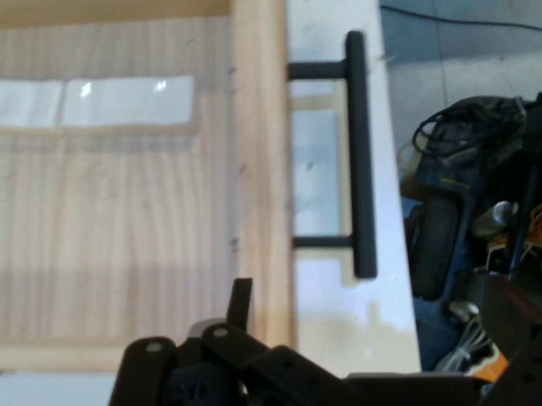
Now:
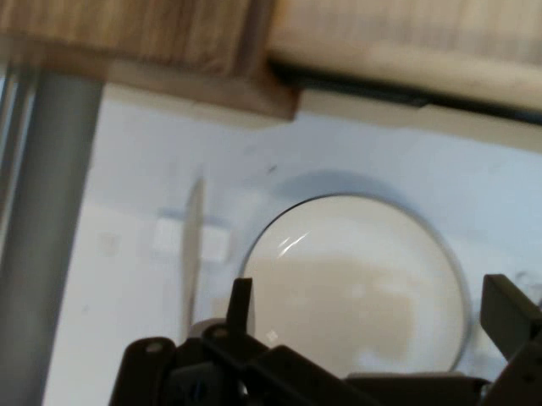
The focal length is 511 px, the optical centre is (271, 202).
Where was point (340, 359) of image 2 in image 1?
out of view
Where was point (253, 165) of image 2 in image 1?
out of view
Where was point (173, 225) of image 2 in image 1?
out of view
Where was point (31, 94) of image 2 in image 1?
out of view
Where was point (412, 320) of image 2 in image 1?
out of view
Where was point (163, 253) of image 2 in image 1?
out of view
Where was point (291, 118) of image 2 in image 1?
out of view
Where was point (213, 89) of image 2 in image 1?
out of view
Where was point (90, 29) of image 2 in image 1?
out of view
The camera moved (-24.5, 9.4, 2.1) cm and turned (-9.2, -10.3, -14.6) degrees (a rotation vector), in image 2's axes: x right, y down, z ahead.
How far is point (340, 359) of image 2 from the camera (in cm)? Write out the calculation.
In image 1: out of view, so can't triangulate
Depth ~ 43.8 cm
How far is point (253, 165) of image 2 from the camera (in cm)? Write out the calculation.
In image 1: out of view, so can't triangulate
Depth ~ 47.3 cm
